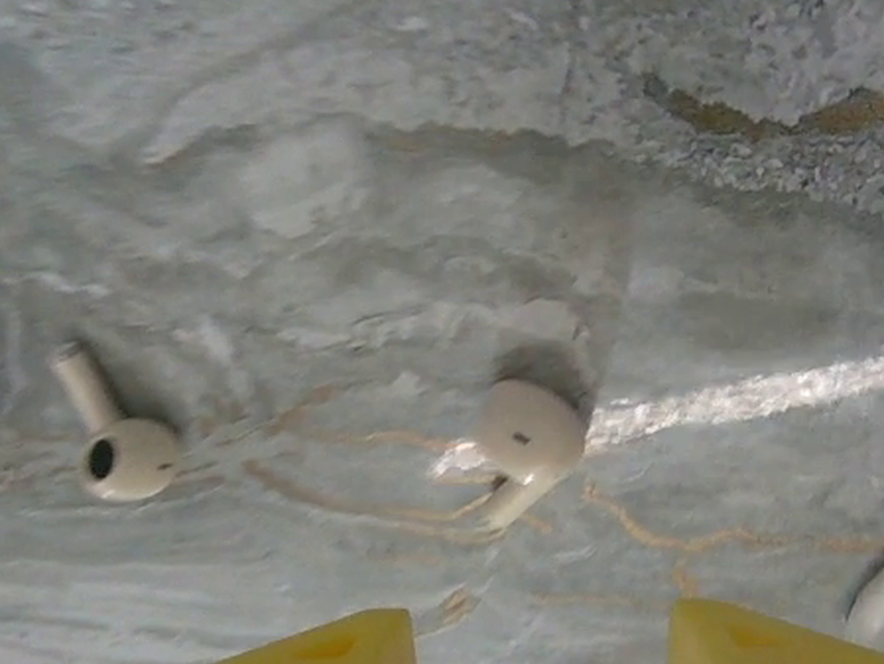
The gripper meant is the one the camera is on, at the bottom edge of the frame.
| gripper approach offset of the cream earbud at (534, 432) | 3.9 centimeters. |
